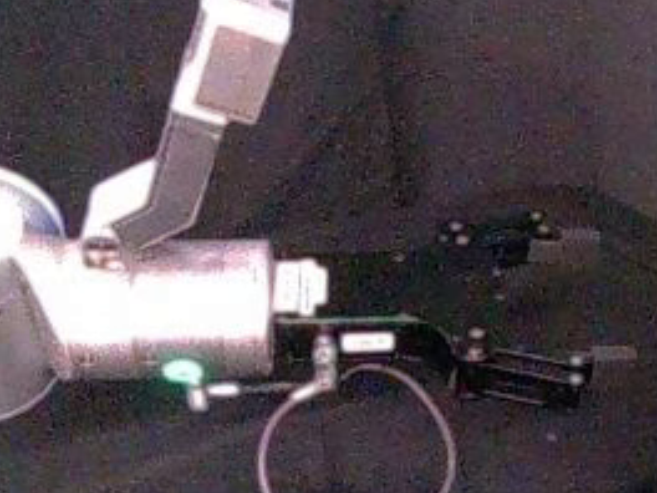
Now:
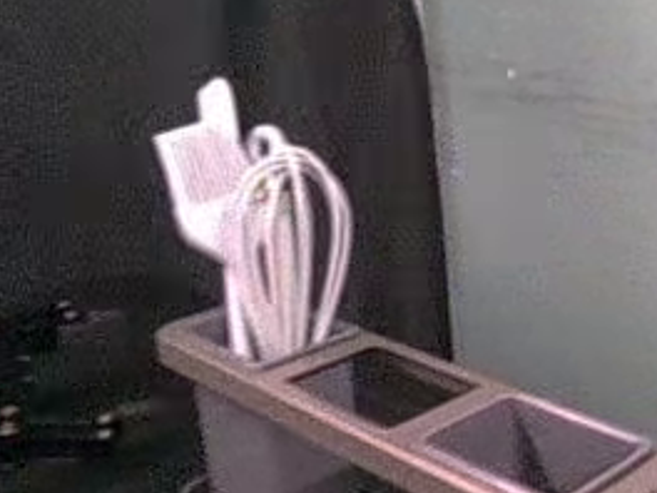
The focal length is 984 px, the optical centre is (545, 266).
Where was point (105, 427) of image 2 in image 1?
[577, 370]
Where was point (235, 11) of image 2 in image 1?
out of view
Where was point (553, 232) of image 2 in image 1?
out of view
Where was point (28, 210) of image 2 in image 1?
[483, 104]
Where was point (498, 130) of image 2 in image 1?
out of view
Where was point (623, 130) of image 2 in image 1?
out of view
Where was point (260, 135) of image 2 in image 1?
out of view
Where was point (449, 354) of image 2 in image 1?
out of view
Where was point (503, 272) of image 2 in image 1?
out of view
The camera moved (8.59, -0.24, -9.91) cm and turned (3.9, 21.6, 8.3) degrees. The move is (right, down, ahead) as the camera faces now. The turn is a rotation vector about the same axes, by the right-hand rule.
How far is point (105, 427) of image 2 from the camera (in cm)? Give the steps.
Match in image 1: (577, 370)
Lens distortion: small
Without the rotation = (577, 370) rotated by (-3.9, -21.6, -8.3) degrees = (213, 469)
Shift in x = 213 - 105 = 108 px
Pixels from centre = 213 - 545 = -332 px
Depth = (focal length * move right - pixels from centre * move ahead) / shift = (984 * 8.59 - (-332) * (-9.91)) / 108 = (8452.56 - 3290.12) / 108 = 5162.44 / 108 = 47.8 cm
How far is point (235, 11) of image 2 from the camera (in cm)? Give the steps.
Match in image 1: out of view, so can't triangulate
Depth ≈ 94.5 cm
